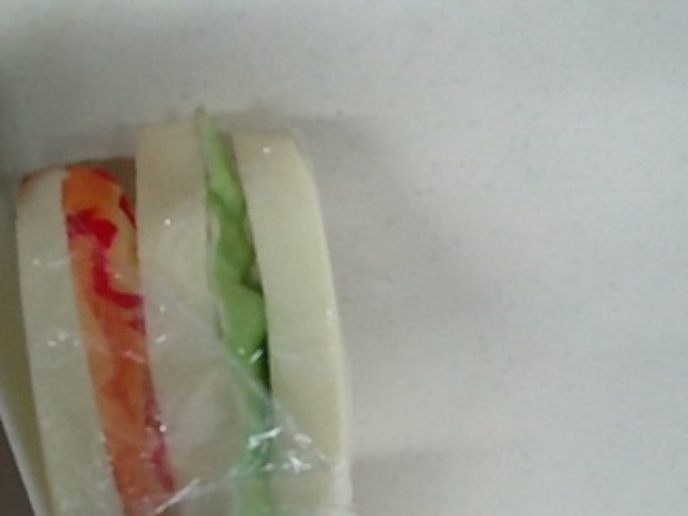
Need the farther of pixel <148, 464> and the tray at <642, 194> from the camera. -> the tray at <642, 194>
From the viewpoint of this shot, is pixel <133, 407> under 56 millimetres away? Reply YES or NO. -> NO
what's the real distance pixel <11, 493> to the tray at <642, 194> -> 153 millimetres
Which lies at the greater depth: pixel <11, 24> or pixel <11, 493>? -> pixel <11, 493>
Can you tell me which is farther away, pixel <545, 502> or pixel <36, 258>? -> pixel <545, 502>
From this vantage point, how far off is pixel <661, 104>? -> 168 millimetres
I'd like to know the distance between pixel <36, 258> and pixel <545, 502>. -> 132 millimetres
What's the 3D distance pixel <11, 24> to pixel <148, 464>? -> 84 millimetres
